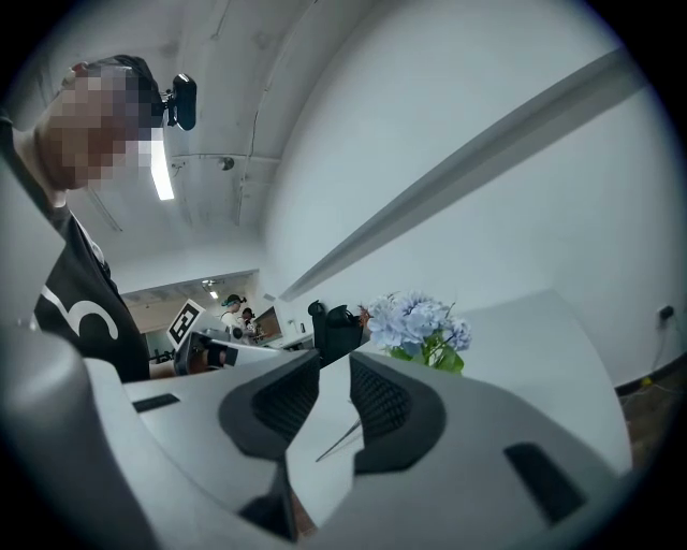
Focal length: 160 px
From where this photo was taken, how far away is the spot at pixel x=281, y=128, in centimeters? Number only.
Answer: 145
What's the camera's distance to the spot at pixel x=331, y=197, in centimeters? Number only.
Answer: 124
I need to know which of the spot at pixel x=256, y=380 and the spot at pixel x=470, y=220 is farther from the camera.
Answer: spot at pixel x=470, y=220
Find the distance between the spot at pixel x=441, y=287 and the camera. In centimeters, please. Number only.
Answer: 83
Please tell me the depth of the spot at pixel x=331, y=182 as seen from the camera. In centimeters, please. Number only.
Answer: 121
